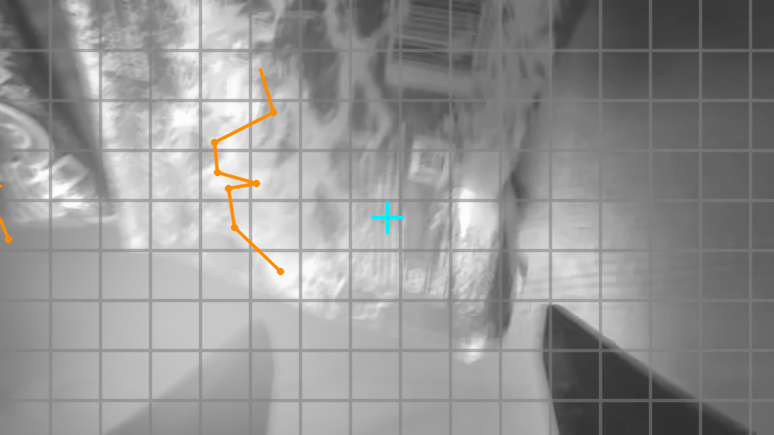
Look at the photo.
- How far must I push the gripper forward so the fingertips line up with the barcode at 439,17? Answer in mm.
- 23 mm
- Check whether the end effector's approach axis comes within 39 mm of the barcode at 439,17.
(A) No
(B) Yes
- A
